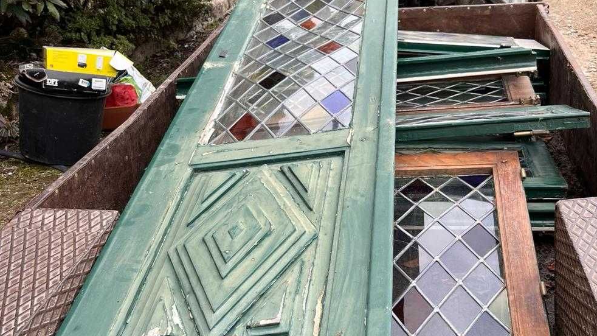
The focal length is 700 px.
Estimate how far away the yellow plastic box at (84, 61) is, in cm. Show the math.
Opposite edges: (43, 62), (115, 70)
Physical size ≈ 38.6 cm
Size in the image = √((115 − 43)² + (70 − 62)²) = 72 px
Depth = focal length × physical size / size in the image = 700 × 38.6 / 72 = 375.3 cm
